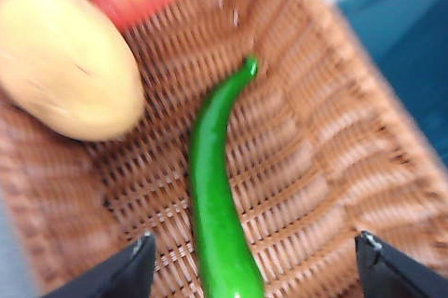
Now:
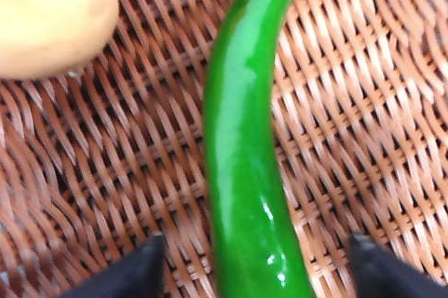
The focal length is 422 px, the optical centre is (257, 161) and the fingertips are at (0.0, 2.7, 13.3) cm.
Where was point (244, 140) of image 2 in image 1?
[212, 168]
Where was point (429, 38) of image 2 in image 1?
[313, 117]
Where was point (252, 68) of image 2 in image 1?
[215, 132]
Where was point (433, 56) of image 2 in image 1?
[316, 126]
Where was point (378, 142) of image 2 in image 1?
[288, 174]
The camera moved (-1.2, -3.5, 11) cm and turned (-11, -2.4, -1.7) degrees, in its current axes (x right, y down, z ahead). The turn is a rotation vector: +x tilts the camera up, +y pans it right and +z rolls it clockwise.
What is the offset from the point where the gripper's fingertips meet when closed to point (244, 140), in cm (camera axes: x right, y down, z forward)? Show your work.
Match in image 1: (212, 168)
Lens distortion: small
Corrected for the turn = (212, 168) rotated by (11, 2.4, 1.7) degrees = (230, 85)
Disparity in y = 85 - 140 = -55 px
Pixels from centre = 85 - 161 = -76 px
Depth = (focal length * move down - pixels from centre * move ahead) / disparity = (422 * (-3.5) - (-76) * 11) / (-55) = (-1477 - (-836)) / (-55) = -641 / (-55) = 11.7 cm
Right of the camera = (x - centre x) * depth / focal length = (244 - 257) * 11.7 / 422 = -0.4 cm
Down from the camera = (y - centre y) * depth / focal length = (140 - 161) * 11.7 / 422 = -0.6 cm
From the fingertips = (right, down, depth) - fingertips = (-0.4, -0.6, 11.7) - (0.0, 2.7, 13.3) = (-0.4, -3.3, -1.6) cm
Between the fingers? no
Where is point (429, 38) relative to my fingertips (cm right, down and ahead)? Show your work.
Match in image 1: (313, 117)
Lens distortion: small
Corrected for the turn = (313, 117) rotated by (11, 2.4, 1.7) degrees = (336, 34)
Disparity in x = 336 - 429 = -93 px
Pixels from centre = 336 - 257 = 79 px
Depth = (focal length * move right - pixels from centre * move ahead) / disparity = (422 * (-1.2) - 79 * 11) / (-93) = (-506.4 - 869) / (-93) = -1375.4 / (-93) = 14.8 cm
Right of the camera = (x - centre x) * depth / focal length = (429 - 257) * 14.8 / 422 = 6.0 cm
Down from the camera = (y - centre y) * depth / focal length = (38 - 161) * 14.8 / 422 = -4.3 cm
From the fingertips = (right, down, depth) - fingertips = (6.0, -4.3, 14.8) - (0.0, 2.7, 13.3) = (6.0, -7.0, 1.5) cm
Between the fingers? no
